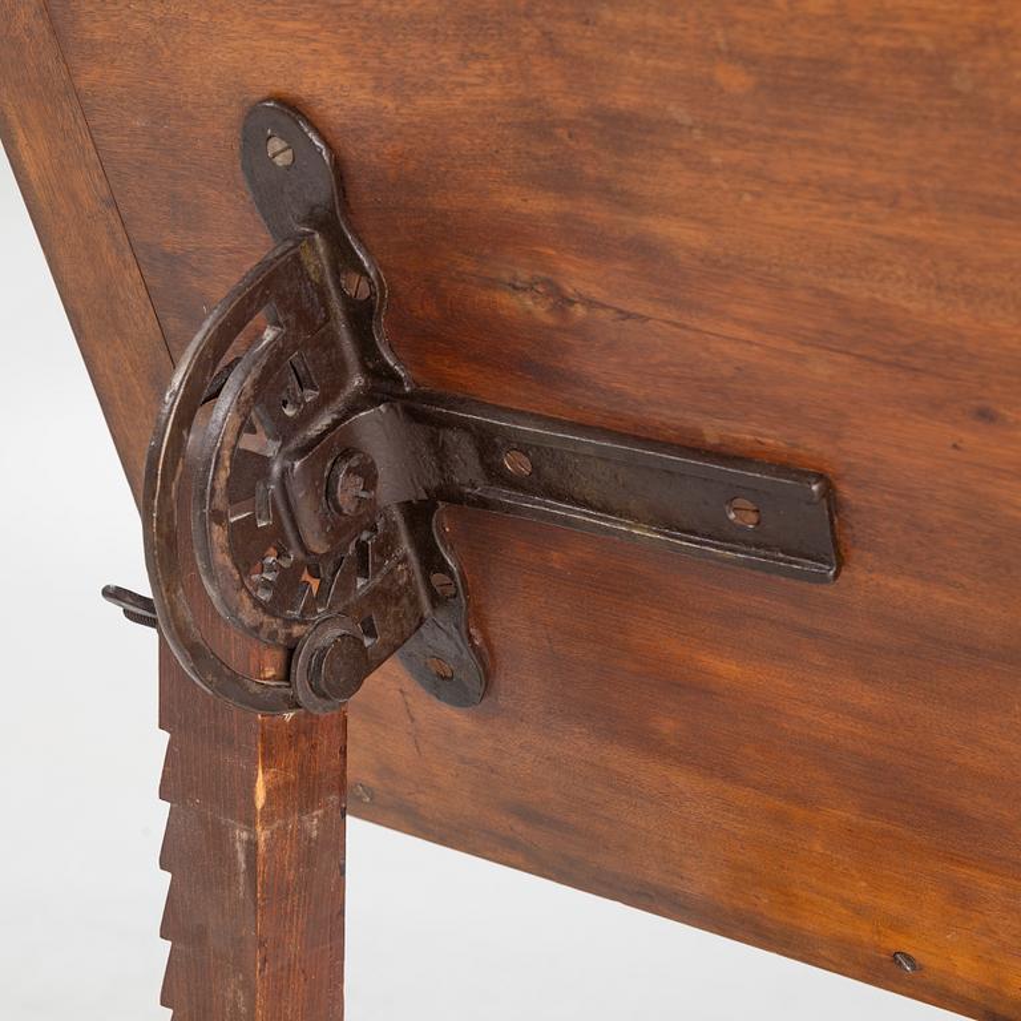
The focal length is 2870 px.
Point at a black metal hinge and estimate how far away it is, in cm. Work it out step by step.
Location: (384, 463)
Endpoints: (161, 415), (831, 580)
Size in the image = √((831 − 161)² + (580 − 415)²) = 690 px
True size ≈ 17.4 cm
Distance = focal length × true size / size in the image = 2870 × 17.4 / 690 = 72.4 cm
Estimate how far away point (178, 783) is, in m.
0.781
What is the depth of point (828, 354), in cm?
66.4
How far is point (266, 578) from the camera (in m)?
0.727
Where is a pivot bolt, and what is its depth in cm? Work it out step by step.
Location: (339, 669)
Endpoints: (325, 697), (355, 634)
Size in the image = √((355 − 325)² + (697 − 634)²) = 70 px
True size ≈ 1.8 cm
Distance = focal length × true size / size in the image = 2870 × 1.8 / 70 = 73.8 cm
